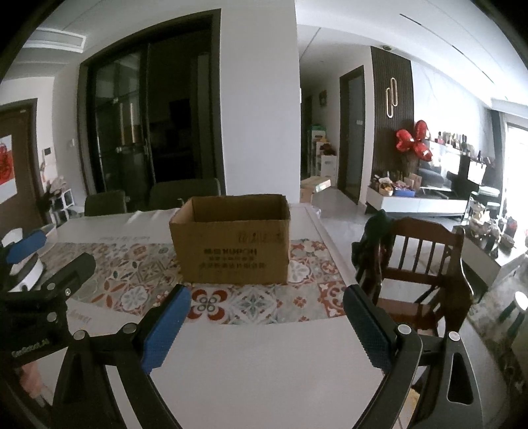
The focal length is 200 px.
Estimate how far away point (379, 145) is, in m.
2.137
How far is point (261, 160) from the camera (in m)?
1.496
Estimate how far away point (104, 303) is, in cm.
33.7
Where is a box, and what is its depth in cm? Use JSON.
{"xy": [231, 243], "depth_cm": 36.9}
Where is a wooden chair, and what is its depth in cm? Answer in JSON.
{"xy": [423, 277], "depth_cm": 53.0}
